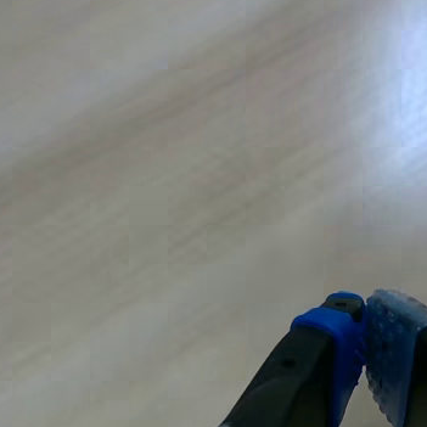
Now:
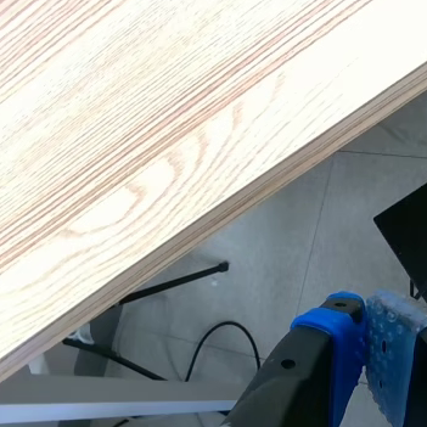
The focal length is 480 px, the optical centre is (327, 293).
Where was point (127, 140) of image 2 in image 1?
hidden
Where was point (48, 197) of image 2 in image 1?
out of view
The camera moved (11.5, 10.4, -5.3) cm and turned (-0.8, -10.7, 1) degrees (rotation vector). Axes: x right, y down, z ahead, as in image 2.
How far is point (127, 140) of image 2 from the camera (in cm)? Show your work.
In image 1: hidden, so can't triangulate
Depth ≈ 21.0 cm
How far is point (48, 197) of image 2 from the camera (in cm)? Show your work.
In image 1: out of view, so can't triangulate
Depth ≈ 21.7 cm
